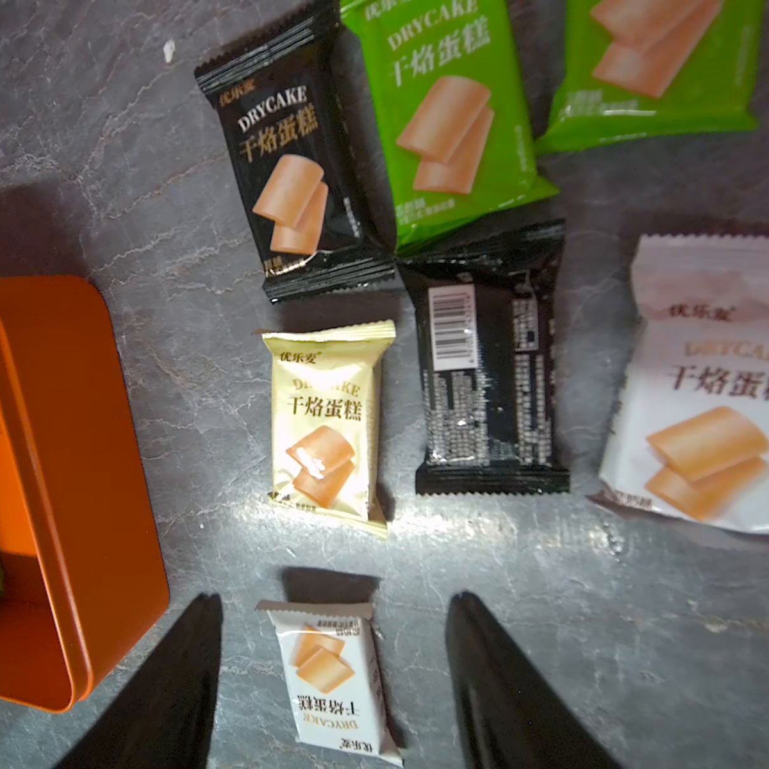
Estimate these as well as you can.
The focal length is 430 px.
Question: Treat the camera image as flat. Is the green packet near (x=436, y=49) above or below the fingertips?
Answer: In the camera image, the green packet near (x=436, y=49) is above the fingertips.

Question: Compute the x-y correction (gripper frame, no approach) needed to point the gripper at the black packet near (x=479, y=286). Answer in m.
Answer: It's 0.049 m right and 0.049 m up in the gripper's frame.

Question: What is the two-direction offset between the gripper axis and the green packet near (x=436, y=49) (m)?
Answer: To center the green packet near (x=436, y=49) on the tool axis, the gripper moves 0.032 m right and 0.112 m up.

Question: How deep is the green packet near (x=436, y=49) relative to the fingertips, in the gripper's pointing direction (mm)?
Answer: Approximately 97 mm.

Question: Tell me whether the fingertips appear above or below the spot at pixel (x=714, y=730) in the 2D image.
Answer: The fingertips appear above the spot at pixel (x=714, y=730) in the 2D image.

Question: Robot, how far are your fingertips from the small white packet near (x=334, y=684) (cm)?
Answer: It's 13.1 cm.

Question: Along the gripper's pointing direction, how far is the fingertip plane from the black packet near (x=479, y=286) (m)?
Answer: Around 0.078 m forward.

